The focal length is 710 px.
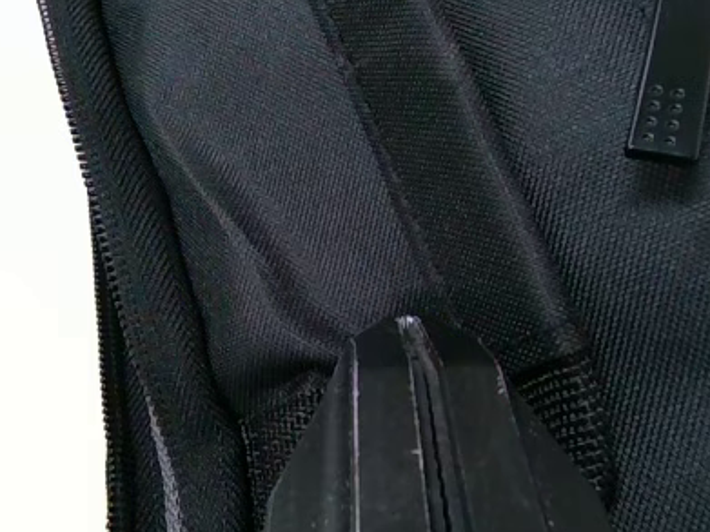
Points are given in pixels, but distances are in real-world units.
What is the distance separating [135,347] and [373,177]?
0.04 meters

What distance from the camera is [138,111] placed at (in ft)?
0.41

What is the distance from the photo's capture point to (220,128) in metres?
0.12

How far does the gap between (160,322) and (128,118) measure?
38 mm

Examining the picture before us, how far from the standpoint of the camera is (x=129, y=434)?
106mm

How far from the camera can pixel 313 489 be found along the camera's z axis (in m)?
0.07

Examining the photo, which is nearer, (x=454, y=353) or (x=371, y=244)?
(x=454, y=353)

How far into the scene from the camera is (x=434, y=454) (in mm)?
68

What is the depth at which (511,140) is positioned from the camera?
0.362 ft

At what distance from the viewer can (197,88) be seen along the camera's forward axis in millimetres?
125

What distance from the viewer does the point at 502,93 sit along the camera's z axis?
11.4 cm

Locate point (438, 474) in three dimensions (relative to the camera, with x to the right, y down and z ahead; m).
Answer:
(0.008, 0.019, 0.066)

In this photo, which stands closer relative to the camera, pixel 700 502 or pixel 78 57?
pixel 700 502

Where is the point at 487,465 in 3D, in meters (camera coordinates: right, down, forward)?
(0.012, 0.018, 0.066)

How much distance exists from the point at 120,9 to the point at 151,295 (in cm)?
6.2

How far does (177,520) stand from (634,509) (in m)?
0.06

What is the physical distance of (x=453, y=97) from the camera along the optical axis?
0.370 ft

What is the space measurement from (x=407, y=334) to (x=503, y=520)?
2.7cm

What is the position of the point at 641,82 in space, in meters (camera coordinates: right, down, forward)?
(0.043, -0.027, 0.106)
